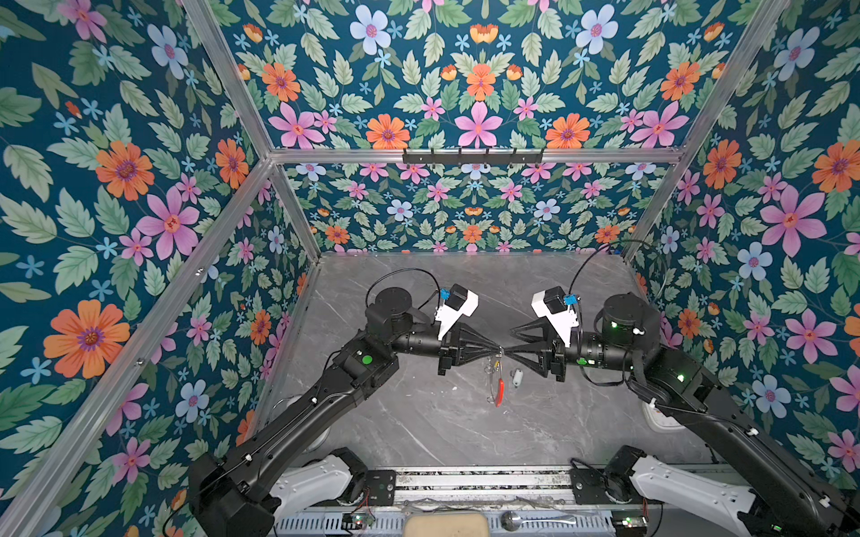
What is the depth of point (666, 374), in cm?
44.3
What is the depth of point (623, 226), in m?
1.176
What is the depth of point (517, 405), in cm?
88.1
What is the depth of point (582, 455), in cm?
80.2
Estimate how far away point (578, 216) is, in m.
1.145
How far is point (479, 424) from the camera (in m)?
0.852
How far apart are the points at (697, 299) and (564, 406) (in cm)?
49.1
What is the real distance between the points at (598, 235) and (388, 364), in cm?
98.9
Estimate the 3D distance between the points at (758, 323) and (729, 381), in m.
0.175
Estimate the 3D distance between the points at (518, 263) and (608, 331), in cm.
75.3
